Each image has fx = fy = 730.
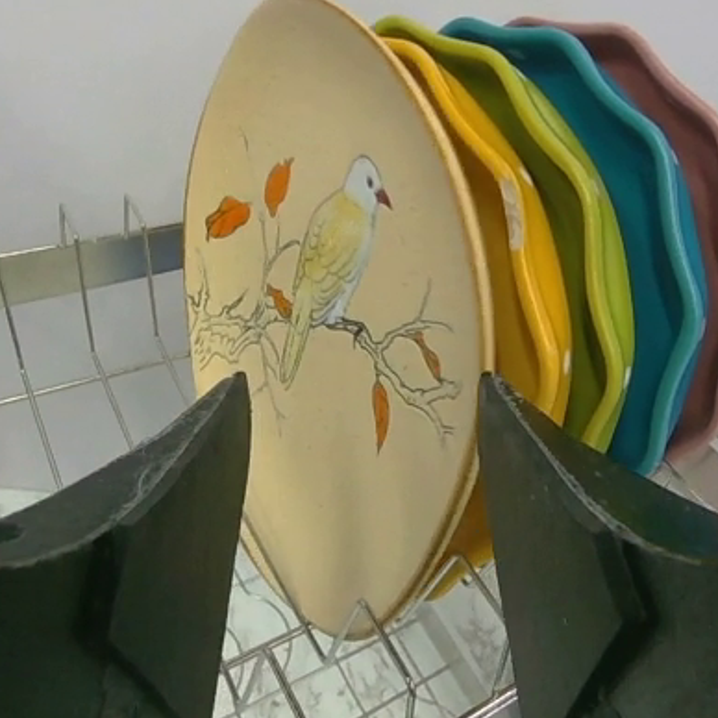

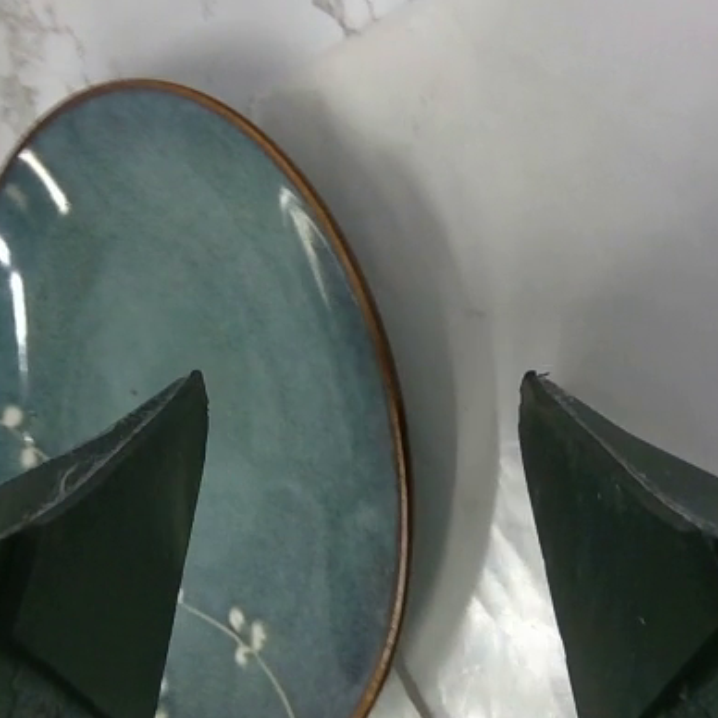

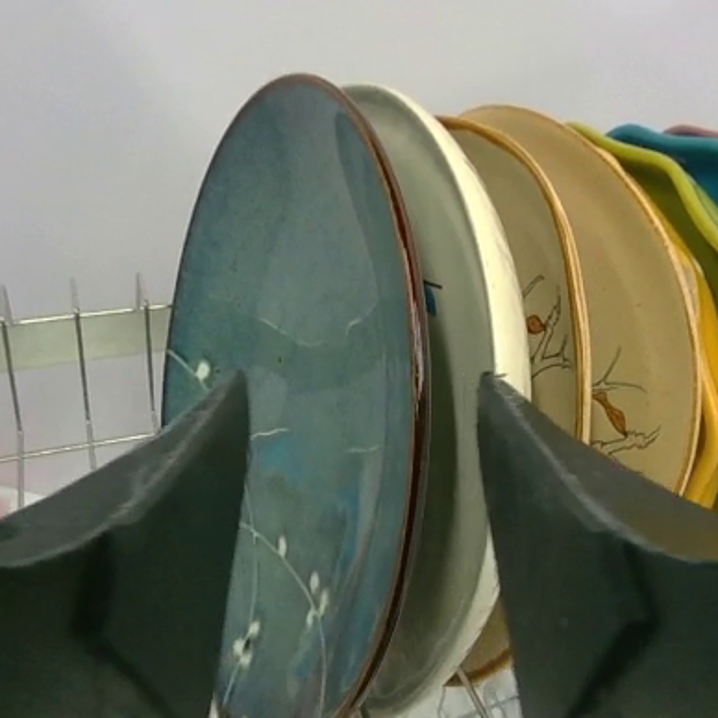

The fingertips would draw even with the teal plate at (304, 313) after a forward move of 7 cm.
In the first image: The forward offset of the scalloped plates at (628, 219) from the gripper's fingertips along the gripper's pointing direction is 8 cm.
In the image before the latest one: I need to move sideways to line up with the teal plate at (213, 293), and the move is 4 cm left.
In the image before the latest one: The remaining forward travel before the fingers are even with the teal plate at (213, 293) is 6 cm.
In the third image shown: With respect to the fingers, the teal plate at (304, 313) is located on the left.
